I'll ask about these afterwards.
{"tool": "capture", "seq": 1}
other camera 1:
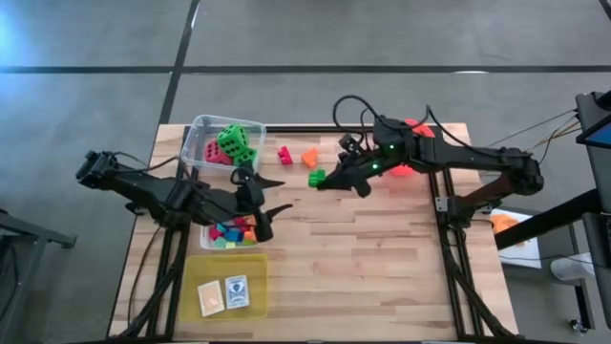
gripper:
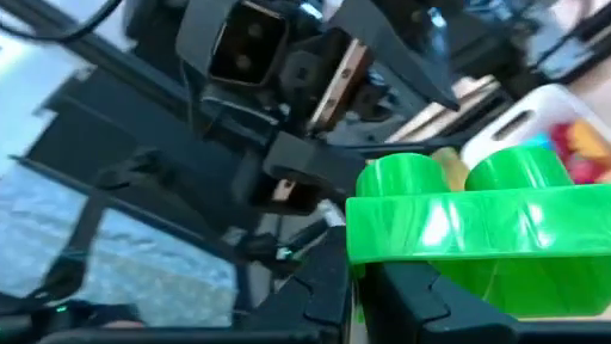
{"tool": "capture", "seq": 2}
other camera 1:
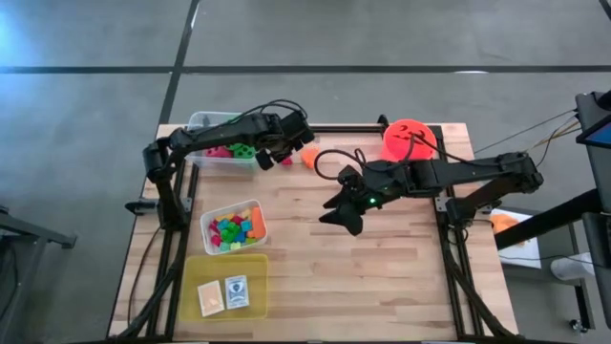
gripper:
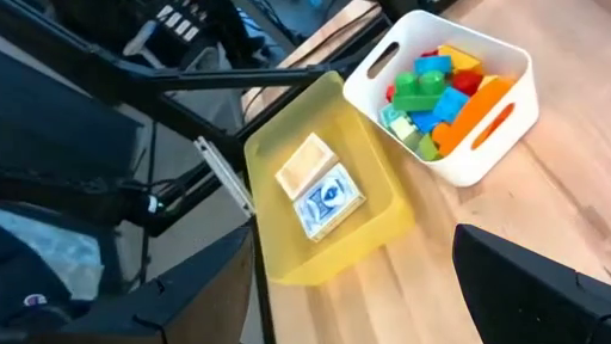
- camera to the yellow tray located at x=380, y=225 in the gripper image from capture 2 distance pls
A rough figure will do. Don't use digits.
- Four hundred ten millimetres
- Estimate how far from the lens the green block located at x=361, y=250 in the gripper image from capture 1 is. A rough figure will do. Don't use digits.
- Eighty-five millimetres
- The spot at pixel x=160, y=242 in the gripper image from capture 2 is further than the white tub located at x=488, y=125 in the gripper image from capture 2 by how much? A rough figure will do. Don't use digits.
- Two thousand two hundred sixteen millimetres
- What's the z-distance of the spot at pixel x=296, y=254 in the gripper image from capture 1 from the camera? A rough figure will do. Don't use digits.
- Eight hundred eighty-five millimetres
